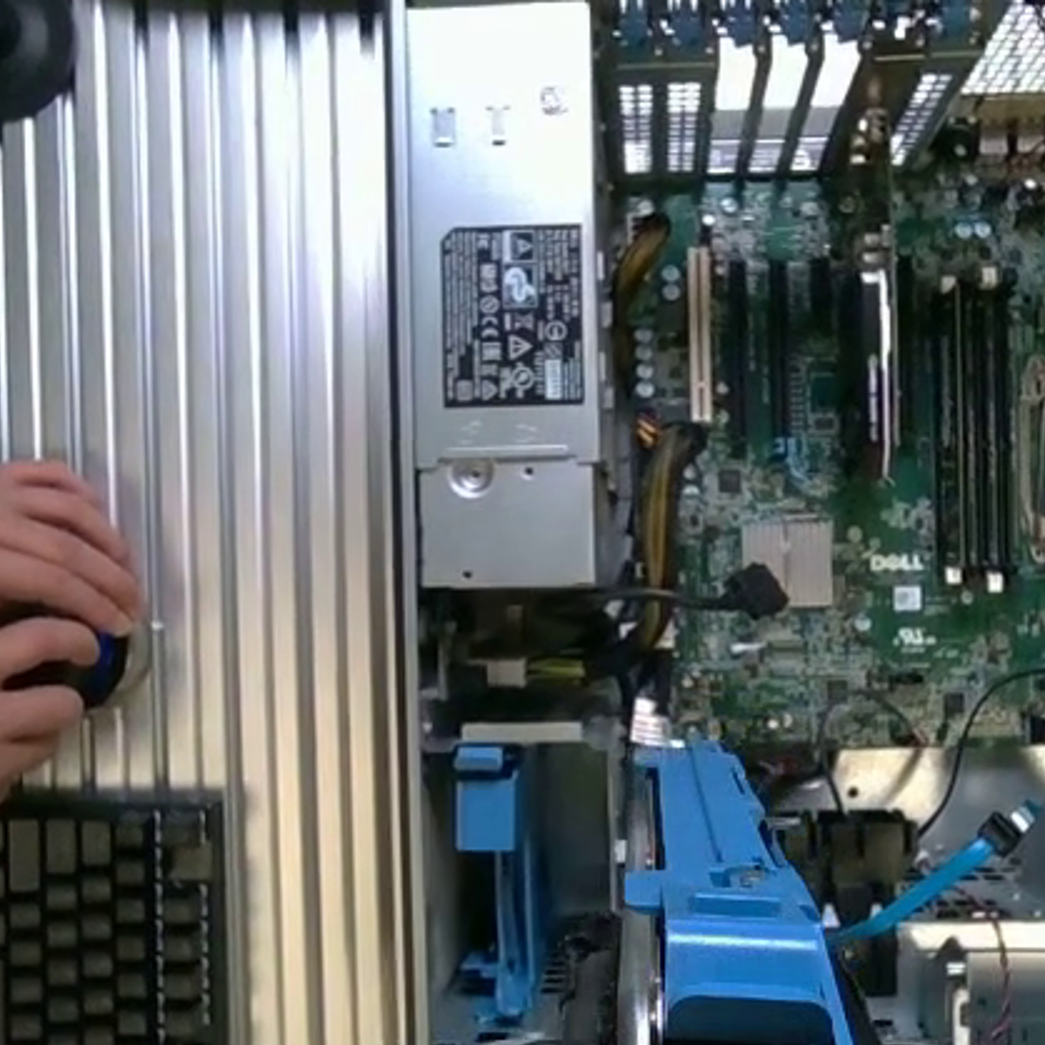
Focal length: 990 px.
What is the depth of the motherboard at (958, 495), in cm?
49.7
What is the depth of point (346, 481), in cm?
52.7
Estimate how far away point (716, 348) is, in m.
0.493
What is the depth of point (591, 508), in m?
0.354
